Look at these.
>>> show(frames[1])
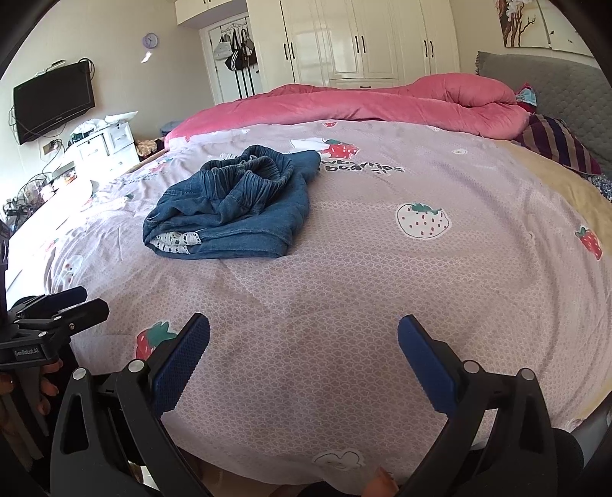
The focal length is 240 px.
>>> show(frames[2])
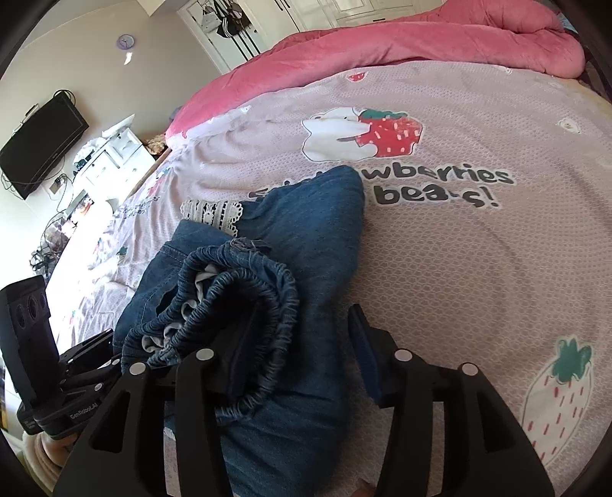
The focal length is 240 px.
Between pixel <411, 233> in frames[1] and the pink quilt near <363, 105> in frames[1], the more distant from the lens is the pink quilt near <363, 105> in frames[1].
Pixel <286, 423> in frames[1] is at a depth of 10.3 centimetres.
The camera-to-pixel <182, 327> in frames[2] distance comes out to 9.0 centimetres.
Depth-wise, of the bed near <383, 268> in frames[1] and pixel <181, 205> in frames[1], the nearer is the bed near <383, 268> in frames[1].
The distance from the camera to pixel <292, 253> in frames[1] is 19.5 centimetres.
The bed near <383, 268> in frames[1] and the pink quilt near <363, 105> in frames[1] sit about 66.2 centimetres from each other.
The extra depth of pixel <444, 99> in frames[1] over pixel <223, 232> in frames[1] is 51.3 centimetres.
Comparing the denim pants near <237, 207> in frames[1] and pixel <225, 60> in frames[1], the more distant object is pixel <225, 60> in frames[1].
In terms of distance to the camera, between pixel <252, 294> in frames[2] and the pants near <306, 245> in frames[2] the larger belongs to the pants near <306, 245> in frames[2].
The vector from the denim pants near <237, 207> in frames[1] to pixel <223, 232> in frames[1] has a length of 3.0 centimetres.
